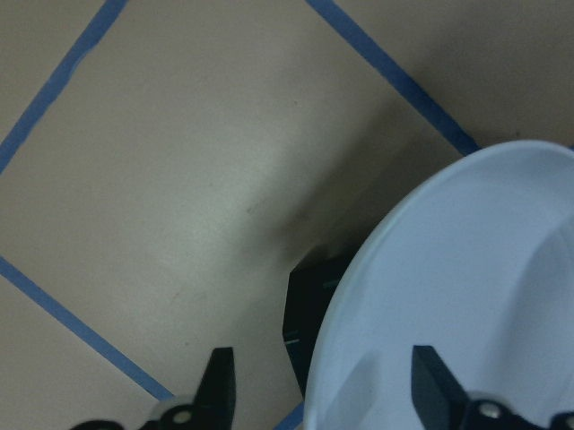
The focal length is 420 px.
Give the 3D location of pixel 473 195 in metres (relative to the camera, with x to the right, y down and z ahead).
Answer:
(0.082, -0.009, 0.184)

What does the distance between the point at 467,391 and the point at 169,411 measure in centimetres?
16.0

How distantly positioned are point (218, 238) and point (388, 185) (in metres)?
0.103

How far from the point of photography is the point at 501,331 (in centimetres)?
21.0

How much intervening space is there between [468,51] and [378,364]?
0.166 m

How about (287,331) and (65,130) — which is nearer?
(287,331)

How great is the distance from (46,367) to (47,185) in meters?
0.118

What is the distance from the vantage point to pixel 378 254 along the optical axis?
0.172 m

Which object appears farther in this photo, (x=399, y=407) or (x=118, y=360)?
(x=118, y=360)

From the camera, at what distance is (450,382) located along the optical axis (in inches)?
4.87

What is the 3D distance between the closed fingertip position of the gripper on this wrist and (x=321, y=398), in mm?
13

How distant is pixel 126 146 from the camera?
236mm

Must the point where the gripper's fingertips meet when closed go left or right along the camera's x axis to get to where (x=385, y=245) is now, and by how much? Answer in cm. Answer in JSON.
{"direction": "right", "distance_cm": 2.7}

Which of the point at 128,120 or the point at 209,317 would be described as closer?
the point at 128,120

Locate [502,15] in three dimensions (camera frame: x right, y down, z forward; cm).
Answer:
(11.0, -10.4, 21.5)

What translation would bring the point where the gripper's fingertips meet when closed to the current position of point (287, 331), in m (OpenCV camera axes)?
(-0.013, -0.008, 0.018)

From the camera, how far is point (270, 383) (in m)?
0.261

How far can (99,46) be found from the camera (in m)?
0.226

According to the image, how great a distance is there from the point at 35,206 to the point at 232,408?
17.8 centimetres

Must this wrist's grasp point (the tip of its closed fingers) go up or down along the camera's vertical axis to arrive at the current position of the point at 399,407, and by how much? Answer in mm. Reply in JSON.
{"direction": "down", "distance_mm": 32}

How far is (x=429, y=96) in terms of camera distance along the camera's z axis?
0.224 m

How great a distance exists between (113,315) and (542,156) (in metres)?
0.245

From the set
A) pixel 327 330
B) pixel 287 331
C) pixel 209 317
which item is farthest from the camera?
pixel 209 317

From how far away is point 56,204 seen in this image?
0.244m

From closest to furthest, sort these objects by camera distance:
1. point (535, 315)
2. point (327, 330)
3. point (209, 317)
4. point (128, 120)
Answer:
point (327, 330)
point (535, 315)
point (128, 120)
point (209, 317)

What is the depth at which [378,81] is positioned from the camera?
0.733 ft

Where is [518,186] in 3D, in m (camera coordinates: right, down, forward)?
(0.104, -0.014, 0.189)
